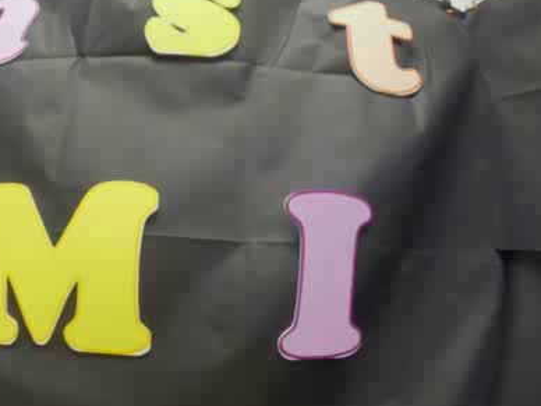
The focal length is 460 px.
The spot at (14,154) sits 74.1 cm from the camera.
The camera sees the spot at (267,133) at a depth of 84.2 cm.
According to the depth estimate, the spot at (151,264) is 71.9 cm from the camera.
